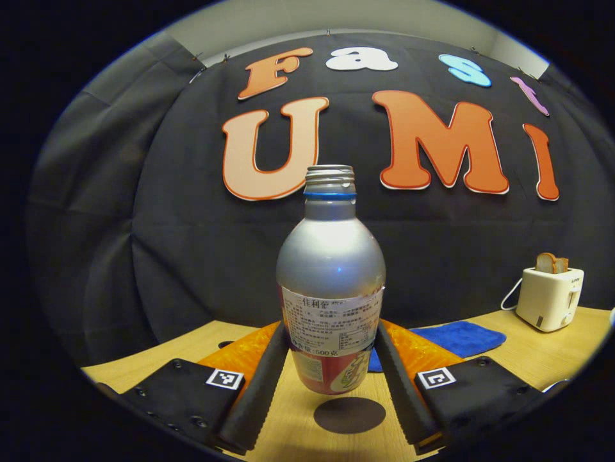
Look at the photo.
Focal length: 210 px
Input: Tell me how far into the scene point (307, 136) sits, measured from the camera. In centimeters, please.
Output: That's 46.6 cm.
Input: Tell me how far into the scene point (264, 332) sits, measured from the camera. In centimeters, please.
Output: That's 11.8 cm.
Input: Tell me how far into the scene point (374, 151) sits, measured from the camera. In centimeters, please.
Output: That's 43.7 cm.
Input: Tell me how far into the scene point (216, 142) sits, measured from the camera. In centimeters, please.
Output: That's 51.7 cm.
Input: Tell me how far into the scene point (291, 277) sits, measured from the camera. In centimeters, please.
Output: That's 9.5 cm.
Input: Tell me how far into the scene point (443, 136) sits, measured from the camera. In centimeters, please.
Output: That's 39.4 cm.
